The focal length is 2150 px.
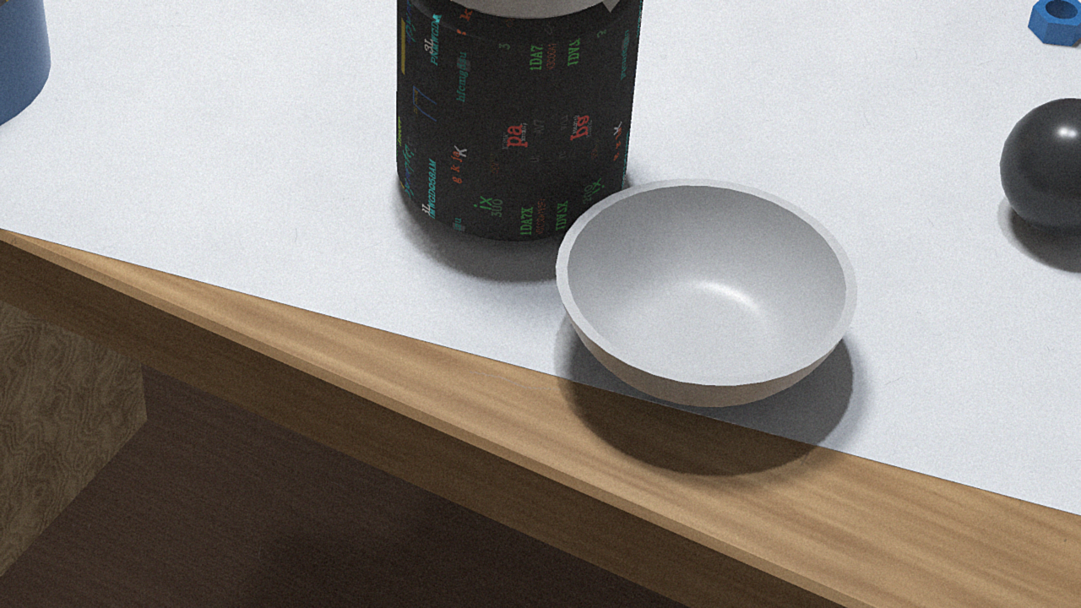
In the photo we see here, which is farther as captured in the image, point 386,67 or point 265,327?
point 386,67

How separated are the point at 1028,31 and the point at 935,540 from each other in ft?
0.737

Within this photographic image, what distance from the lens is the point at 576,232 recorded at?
57.7cm

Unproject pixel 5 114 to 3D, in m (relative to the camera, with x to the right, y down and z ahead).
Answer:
(-0.159, -0.056, 0.639)

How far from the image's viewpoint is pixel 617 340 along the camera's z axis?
1.902ft

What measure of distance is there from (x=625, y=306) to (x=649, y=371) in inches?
2.02

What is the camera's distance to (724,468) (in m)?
0.556

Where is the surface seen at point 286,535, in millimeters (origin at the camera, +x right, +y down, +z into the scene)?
(-190, 174, 1613)

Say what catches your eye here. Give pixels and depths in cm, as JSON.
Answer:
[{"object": "bowl", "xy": [705, 290], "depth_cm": 59.7}]

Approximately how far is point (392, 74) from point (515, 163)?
0.096 metres

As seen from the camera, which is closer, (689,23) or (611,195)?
(611,195)

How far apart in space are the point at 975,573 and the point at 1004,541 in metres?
0.014

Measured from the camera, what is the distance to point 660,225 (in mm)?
597

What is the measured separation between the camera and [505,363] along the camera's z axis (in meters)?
0.579

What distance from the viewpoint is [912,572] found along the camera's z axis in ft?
1.751

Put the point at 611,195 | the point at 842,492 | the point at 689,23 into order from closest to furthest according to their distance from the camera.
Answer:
the point at 842,492 → the point at 611,195 → the point at 689,23

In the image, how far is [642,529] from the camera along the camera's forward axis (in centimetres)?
54.7

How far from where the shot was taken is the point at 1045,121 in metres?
0.607
